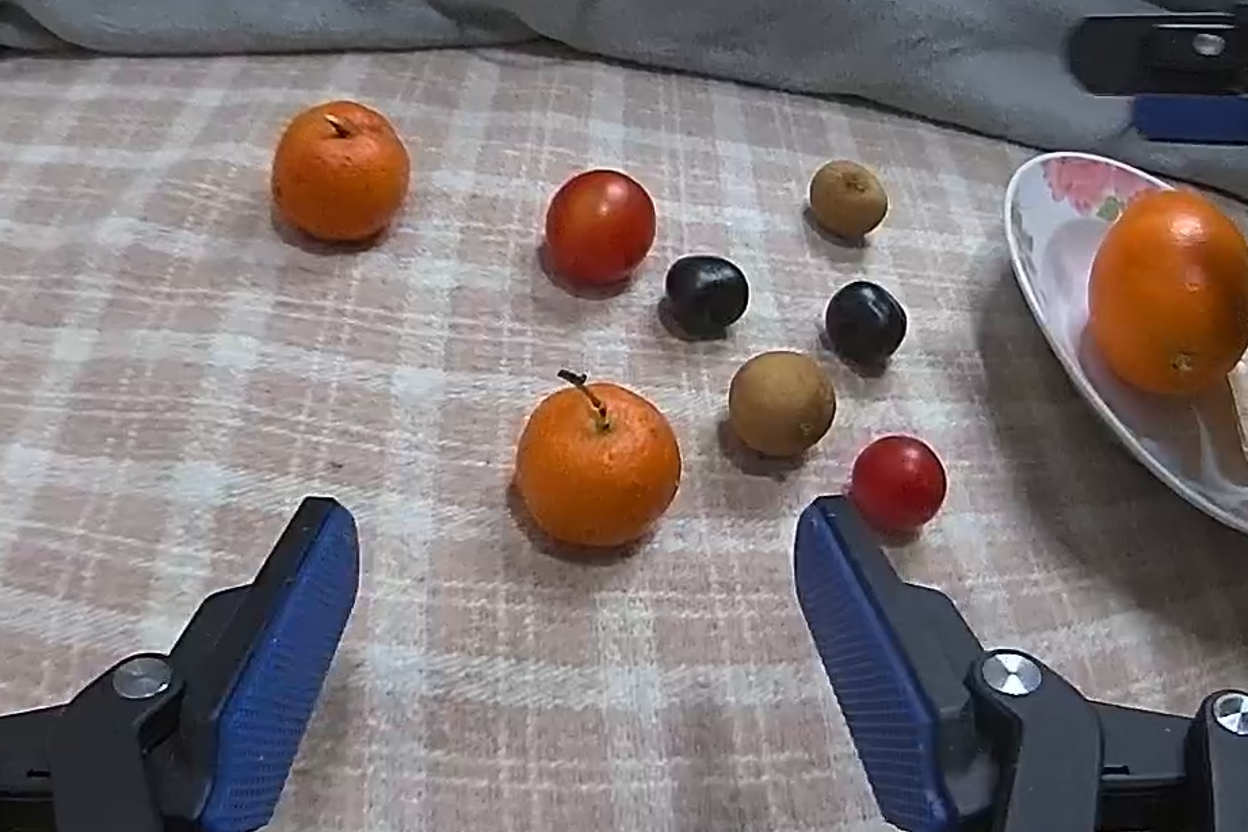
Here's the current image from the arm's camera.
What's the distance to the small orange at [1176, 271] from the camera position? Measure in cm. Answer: 21.0 centimetres or so.
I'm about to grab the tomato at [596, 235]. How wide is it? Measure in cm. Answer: Approximately 3.1 centimetres.
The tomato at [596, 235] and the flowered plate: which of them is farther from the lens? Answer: That's the flowered plate.
